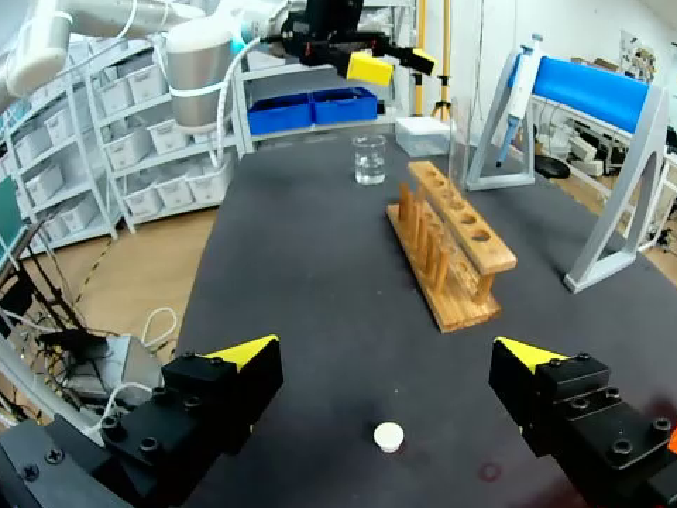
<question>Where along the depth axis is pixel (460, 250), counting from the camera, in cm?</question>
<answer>36.0 cm</answer>
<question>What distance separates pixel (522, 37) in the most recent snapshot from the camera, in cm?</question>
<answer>189.1 cm</answer>
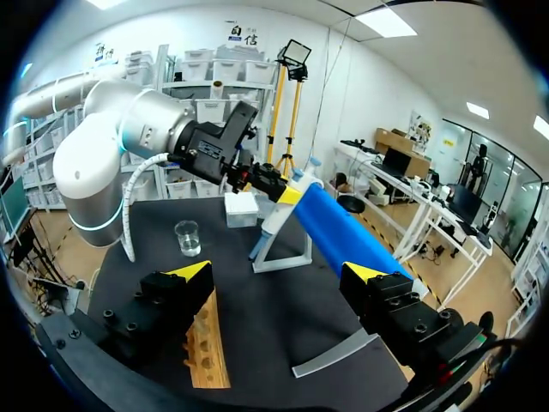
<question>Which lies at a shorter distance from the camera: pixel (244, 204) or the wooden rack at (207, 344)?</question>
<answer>The wooden rack at (207, 344)</answer>
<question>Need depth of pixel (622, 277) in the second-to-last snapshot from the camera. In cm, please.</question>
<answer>27.8 cm</answer>
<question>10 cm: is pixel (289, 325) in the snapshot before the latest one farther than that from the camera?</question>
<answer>Yep</answer>
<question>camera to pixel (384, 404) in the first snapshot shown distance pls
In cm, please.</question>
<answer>23.5 cm</answer>
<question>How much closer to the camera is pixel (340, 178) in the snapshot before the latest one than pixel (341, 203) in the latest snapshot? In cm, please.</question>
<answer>116.3 cm</answer>
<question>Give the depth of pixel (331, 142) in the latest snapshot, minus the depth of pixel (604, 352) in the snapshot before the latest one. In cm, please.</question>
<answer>246.0 cm</answer>
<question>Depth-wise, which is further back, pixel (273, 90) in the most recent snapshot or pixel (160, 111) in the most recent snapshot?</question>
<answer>Pixel (273, 90) in the most recent snapshot</answer>
